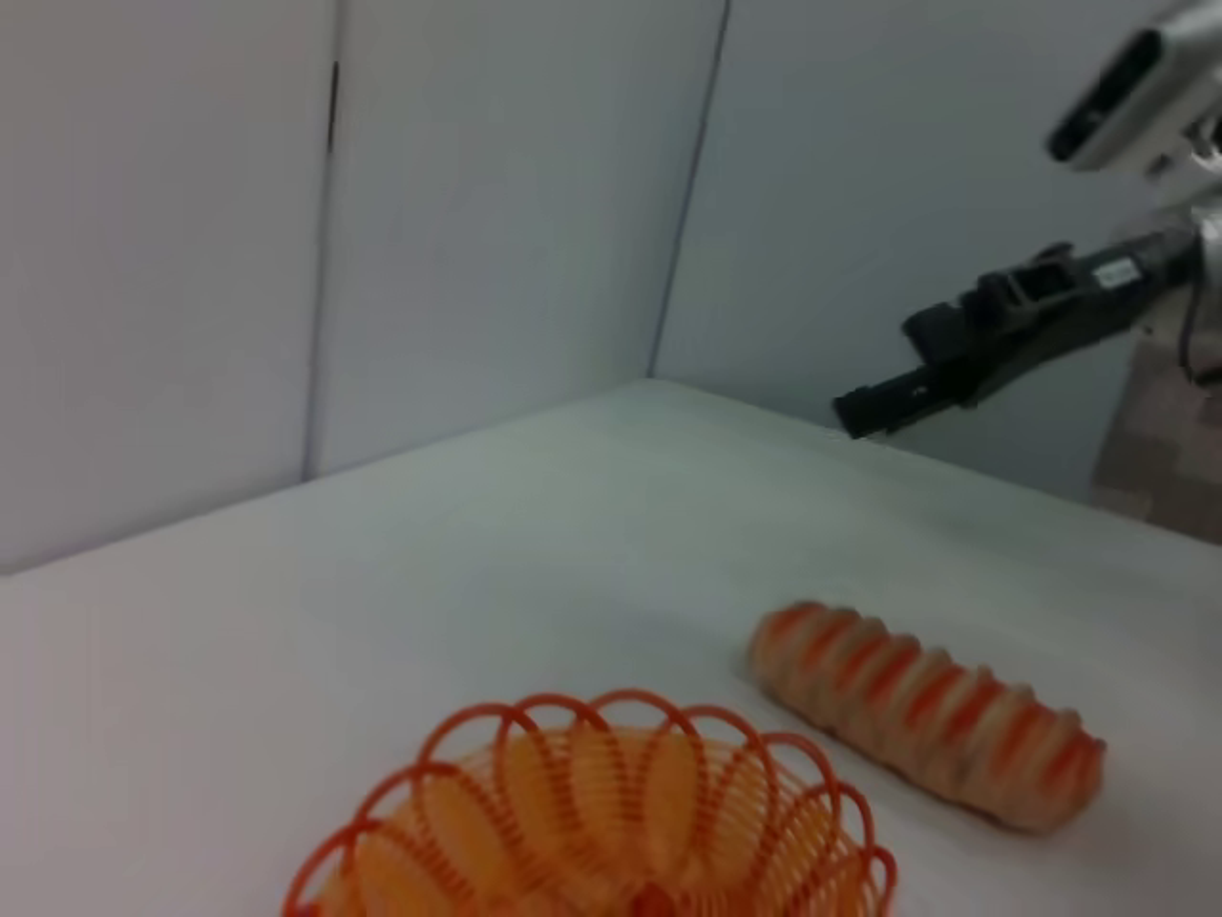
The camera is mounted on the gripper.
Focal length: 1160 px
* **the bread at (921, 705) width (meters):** 0.05
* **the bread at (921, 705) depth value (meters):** 0.44
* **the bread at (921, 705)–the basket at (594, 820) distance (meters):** 0.14
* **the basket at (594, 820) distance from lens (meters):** 0.37
